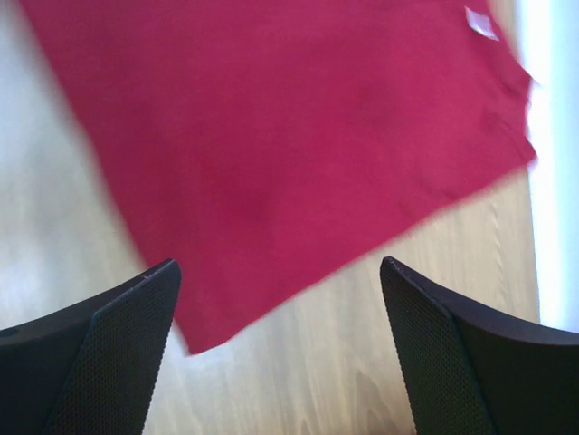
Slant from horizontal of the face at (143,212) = 2 degrees
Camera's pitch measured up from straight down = 22 degrees
